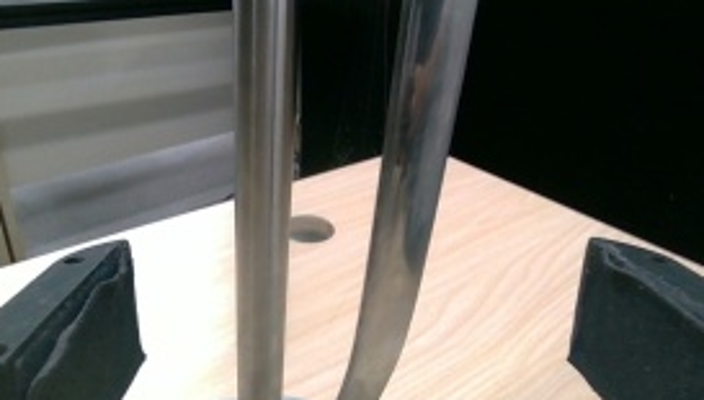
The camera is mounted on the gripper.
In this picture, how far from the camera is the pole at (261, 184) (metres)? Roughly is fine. The depth is 0.17 metres.
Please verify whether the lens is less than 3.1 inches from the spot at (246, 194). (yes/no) no
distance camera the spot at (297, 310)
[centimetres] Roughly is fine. Its depth is about 40 centimetres.
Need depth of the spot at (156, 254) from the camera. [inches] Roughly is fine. Around 17 inches.
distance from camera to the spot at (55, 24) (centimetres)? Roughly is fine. The spot at (55, 24) sits about 90 centimetres away.
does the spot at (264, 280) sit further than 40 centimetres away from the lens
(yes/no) no
